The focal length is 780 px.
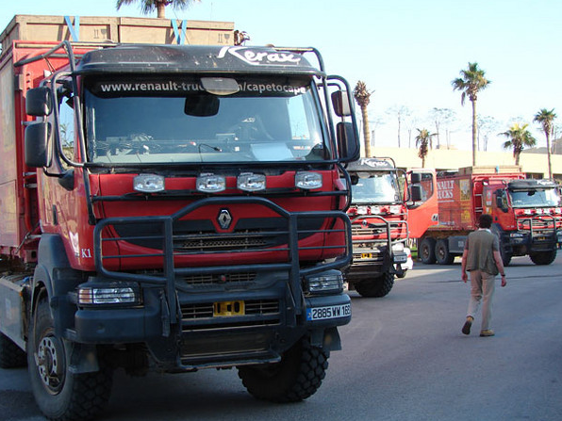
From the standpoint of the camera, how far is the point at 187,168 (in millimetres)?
6333

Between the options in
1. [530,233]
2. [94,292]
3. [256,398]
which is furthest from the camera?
[530,233]

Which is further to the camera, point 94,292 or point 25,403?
point 25,403

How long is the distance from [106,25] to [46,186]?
232 cm

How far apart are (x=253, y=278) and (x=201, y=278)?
17.4 inches

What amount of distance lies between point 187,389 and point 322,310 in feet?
8.47

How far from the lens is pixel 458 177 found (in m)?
29.2

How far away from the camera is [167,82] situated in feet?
21.8

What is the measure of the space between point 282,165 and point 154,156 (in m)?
1.08

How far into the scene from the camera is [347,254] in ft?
22.3

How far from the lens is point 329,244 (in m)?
6.73

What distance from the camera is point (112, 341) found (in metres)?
5.97

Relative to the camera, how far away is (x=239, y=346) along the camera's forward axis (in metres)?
6.47

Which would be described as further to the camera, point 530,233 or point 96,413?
point 530,233

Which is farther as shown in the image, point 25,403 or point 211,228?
point 25,403

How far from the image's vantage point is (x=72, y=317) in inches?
249

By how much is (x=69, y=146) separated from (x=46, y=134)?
0.70ft

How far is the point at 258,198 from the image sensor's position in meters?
6.29

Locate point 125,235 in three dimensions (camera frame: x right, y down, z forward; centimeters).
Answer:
(-122, 20, 613)

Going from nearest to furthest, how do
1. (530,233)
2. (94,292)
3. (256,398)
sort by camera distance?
1. (94,292)
2. (256,398)
3. (530,233)

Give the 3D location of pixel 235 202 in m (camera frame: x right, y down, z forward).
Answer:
(-0.37, -0.07, 6.22)

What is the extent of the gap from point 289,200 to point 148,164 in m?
1.23

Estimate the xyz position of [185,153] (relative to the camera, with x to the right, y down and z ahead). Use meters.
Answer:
(-0.79, -0.47, 6.45)
